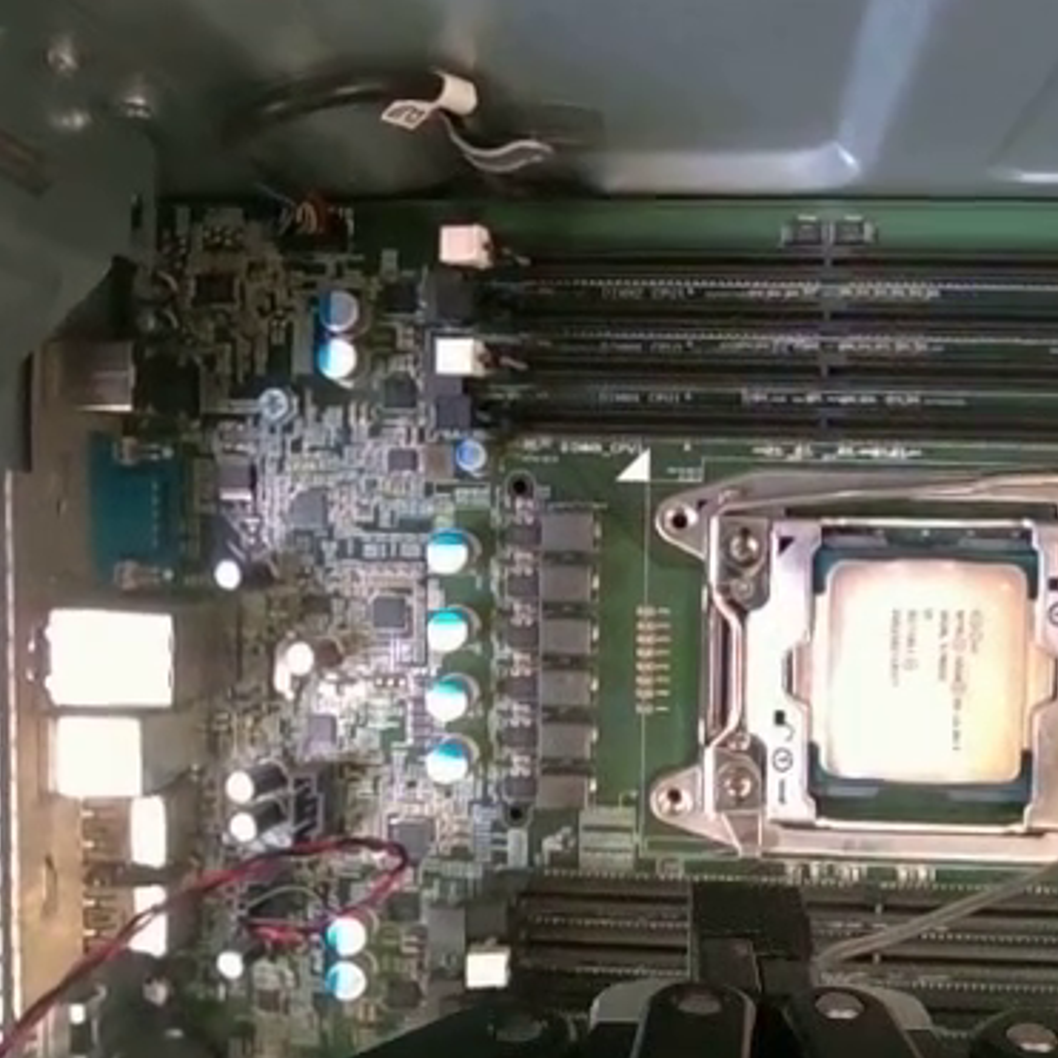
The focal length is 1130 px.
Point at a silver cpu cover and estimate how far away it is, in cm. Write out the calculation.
Pixel: (919, 657)
Edges: (916, 863), (924, 475)
Apparent size = sqrt((924 - 916)^2 + (863 - 475)^2) = 388 px
Actual size: about 7.6 cm
Distance = focal length * actual size / apparent size = 1130 * 7.6 / 388 = 22.1 cm
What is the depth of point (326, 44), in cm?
15.8
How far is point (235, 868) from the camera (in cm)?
22.9
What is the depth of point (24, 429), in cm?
19.7
